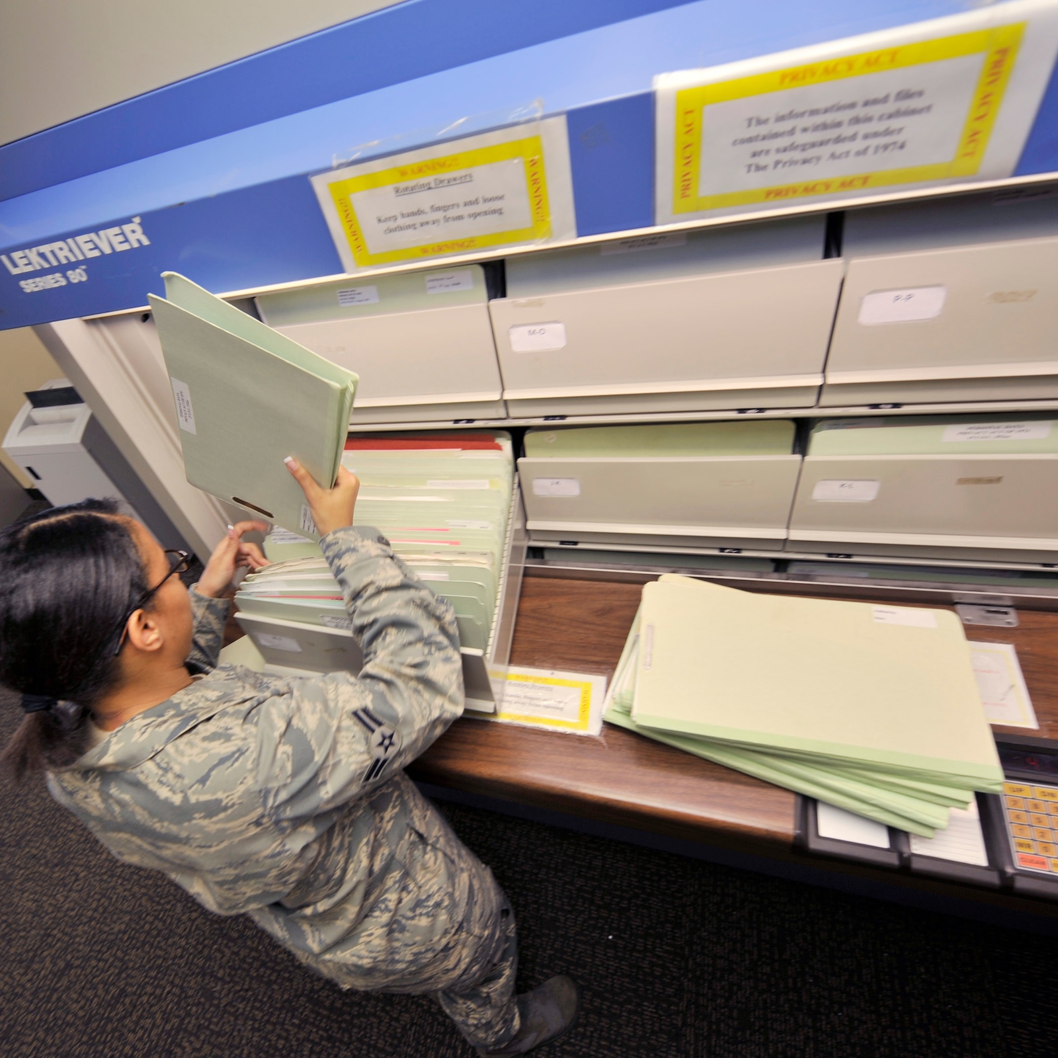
farther item, the white paper document located at (x=553, y=699) vs the manila file folder located at (x=248, y=405): the white paper document
depth at the beige file bin located at (x=668, y=323): 638 millimetres
the manila file folder located at (x=248, y=405) length estimate: 271 millimetres
